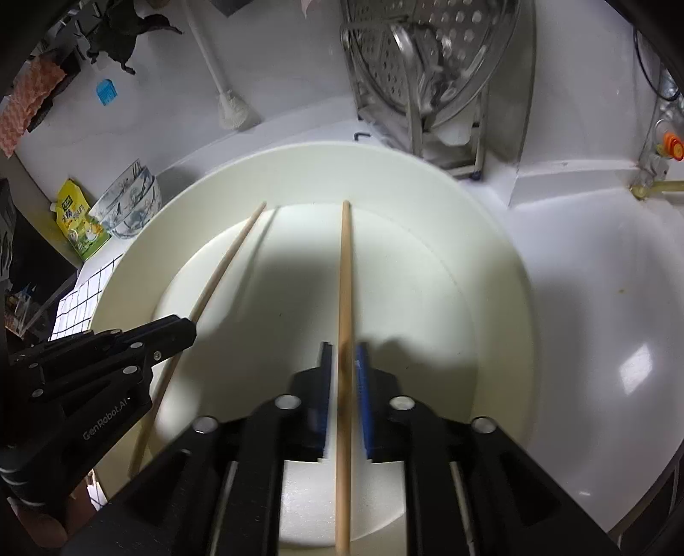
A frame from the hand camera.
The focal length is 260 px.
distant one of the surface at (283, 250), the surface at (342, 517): The surface at (283, 250).
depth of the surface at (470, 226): 12 centimetres.
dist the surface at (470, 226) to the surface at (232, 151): 39 centimetres.
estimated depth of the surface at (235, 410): 14 centimetres.
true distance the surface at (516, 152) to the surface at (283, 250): 22 centimetres.
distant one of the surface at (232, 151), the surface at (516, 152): The surface at (232, 151).
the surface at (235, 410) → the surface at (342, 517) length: 9 centimetres.
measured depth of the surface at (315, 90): 31 centimetres.
